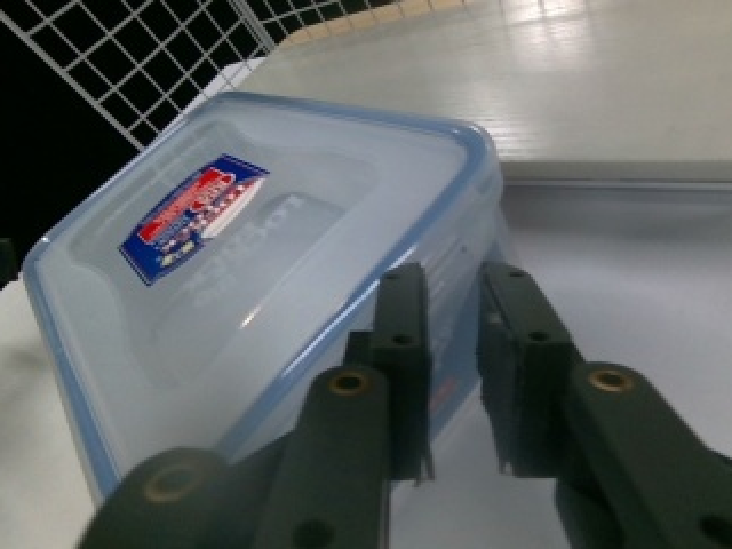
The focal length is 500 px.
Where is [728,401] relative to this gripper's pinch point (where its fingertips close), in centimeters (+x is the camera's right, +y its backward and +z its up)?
(7.1, -0.4, -2.5)

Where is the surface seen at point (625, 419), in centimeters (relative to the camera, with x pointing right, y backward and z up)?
(3.2, -5.9, -1.8)

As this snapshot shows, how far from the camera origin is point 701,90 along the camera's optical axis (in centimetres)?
16.5

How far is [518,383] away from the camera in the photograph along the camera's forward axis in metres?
0.07

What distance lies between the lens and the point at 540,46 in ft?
0.76

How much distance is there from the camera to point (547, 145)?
187 mm

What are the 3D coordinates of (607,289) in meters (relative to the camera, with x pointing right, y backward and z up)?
(0.077, -0.151, -0.005)

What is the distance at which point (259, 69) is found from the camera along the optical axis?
0.43 m

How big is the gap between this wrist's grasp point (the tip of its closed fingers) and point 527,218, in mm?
92

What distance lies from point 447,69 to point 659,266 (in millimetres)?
167

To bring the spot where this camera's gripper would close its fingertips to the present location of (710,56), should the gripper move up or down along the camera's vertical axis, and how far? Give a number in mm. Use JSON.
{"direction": "up", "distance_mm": 88}

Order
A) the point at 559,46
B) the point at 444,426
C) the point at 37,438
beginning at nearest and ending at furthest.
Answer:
the point at 444,426, the point at 559,46, the point at 37,438

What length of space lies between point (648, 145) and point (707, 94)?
0.03 m

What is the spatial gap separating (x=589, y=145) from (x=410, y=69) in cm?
14.4

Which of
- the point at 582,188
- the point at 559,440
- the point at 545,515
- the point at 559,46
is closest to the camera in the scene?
the point at 559,440

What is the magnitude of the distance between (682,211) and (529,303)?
10.7cm

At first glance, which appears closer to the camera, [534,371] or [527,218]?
[534,371]

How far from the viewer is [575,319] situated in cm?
15.1

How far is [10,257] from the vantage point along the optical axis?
0.28m

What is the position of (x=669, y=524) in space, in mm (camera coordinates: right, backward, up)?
(28, -44, -23)

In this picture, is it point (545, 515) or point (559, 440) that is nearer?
point (559, 440)

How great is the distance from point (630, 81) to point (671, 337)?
0.11 m

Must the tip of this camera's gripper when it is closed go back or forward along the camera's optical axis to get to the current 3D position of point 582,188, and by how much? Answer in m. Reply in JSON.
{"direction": "forward", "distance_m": 0.071}

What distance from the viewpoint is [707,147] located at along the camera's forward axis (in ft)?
0.48

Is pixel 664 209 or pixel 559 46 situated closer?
pixel 664 209

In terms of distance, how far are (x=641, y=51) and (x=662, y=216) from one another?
0.270 feet

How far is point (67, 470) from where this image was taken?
231mm
